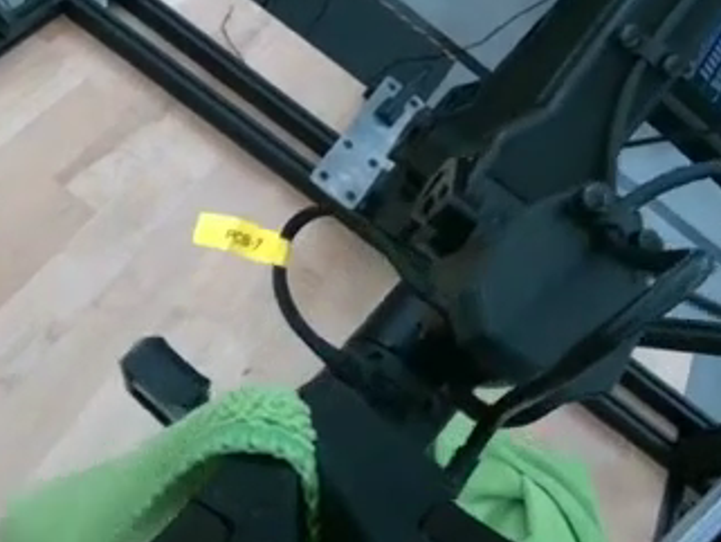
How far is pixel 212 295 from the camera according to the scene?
0.587 metres

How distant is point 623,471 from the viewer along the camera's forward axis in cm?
71.4

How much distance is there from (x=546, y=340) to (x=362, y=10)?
6.554 ft

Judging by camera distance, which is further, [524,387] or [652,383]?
[652,383]

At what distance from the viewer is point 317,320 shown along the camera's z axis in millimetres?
628

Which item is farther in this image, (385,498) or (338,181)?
(338,181)

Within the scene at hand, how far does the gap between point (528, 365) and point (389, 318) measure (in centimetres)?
7.6

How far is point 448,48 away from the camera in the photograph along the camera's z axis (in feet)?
7.297

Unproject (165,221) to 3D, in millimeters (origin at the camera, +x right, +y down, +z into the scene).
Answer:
(-165, -42, 600)

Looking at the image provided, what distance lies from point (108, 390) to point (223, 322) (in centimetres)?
11.3

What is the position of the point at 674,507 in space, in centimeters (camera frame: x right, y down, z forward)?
(28.7, 22.0, 72.0)

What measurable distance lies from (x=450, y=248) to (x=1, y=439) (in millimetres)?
325

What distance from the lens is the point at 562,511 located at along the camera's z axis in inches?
23.88

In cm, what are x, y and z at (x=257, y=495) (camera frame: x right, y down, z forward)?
(-1.1, 2.3, 7.3)

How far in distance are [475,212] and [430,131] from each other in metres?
0.292

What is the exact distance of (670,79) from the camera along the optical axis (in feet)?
1.155

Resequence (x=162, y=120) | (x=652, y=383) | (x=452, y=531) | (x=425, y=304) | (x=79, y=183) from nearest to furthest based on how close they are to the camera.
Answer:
(x=452, y=531)
(x=425, y=304)
(x=79, y=183)
(x=162, y=120)
(x=652, y=383)

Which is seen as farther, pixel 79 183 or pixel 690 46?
pixel 79 183

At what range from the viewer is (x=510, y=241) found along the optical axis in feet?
0.835

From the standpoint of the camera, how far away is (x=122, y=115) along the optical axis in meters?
0.632

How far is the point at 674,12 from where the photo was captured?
1.141 feet

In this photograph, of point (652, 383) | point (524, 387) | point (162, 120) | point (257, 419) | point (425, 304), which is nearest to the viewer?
point (257, 419)

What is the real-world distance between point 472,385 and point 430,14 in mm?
2141
